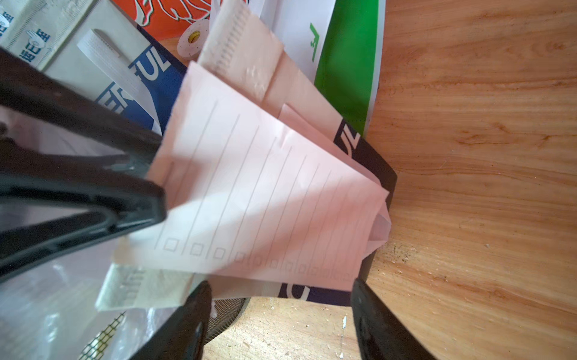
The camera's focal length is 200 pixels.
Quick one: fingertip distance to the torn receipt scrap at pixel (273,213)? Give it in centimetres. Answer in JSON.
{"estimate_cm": 3}
